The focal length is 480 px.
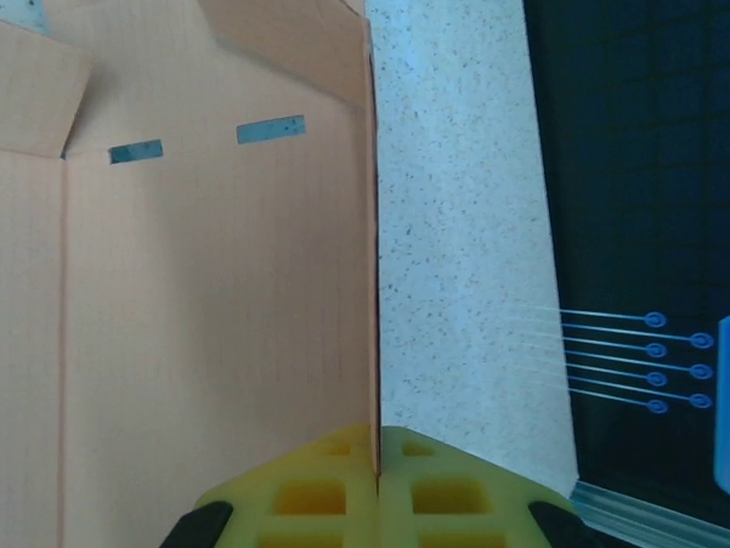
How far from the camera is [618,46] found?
0.38 metres

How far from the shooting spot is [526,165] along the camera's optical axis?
0.42m

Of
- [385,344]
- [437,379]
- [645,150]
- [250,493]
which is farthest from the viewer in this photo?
[645,150]

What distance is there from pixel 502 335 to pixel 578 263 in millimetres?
153

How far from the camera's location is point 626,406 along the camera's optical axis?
53.3 cm

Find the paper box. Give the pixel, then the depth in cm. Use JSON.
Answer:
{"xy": [211, 328], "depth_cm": 14.8}

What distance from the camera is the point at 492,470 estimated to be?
7.1cm

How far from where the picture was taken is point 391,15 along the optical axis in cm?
26.6

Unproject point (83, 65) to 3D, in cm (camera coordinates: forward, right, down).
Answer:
(13.9, -8.3, -6.2)

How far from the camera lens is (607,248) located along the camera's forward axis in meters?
0.47

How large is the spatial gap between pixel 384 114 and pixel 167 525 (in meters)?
0.22

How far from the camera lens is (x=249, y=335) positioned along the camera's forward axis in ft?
0.47

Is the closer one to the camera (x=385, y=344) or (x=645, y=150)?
(x=385, y=344)

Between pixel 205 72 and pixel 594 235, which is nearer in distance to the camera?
pixel 205 72

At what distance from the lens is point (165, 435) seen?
152 millimetres

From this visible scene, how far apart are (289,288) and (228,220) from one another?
1.15 inches

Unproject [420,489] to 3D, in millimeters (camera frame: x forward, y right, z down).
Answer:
(70, 8, 32)

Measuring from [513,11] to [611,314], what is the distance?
31.1 cm
